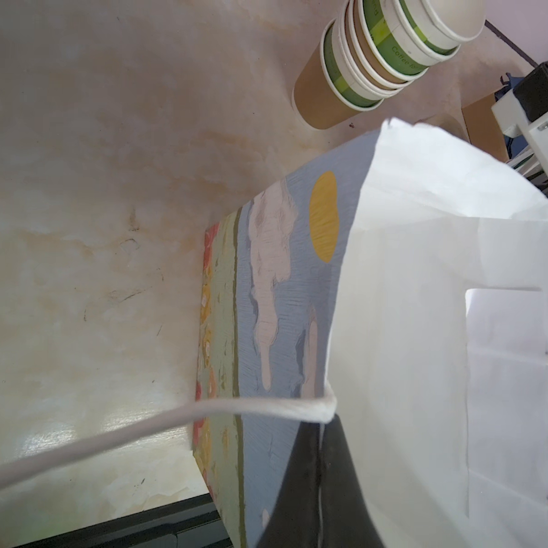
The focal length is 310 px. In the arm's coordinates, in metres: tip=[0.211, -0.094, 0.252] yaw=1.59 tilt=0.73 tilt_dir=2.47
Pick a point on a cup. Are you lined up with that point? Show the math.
Cup: at (319, 103)
Spot straight below the gripper: (266, 397)
Offset right in the image ~ 0.114 m
Offset up in the image ~ 0.227 m
Image right, in the arm's axes = (cos(yaw), sin(yaw)) = (cos(1.59), sin(1.59)) = (-0.019, 1.000)
Image up, in the arm's axes = (-sin(yaw), cos(yaw)) = (-1.000, -0.019)
Move = offset right * image right + offset up * image up = 0.114 * (-0.019, 1.000) + 0.227 * (-1.000, -0.019) = (-0.229, 0.110) m
Target = tip + move = (0.211, -0.094) + (-0.229, 0.110) = (-0.018, 0.016) m
Distance to move = sqrt((-0.229)**2 + 0.110**2) = 0.254 m
Lined up (within 0.02 m)? 0.254 >= 0.02, so no
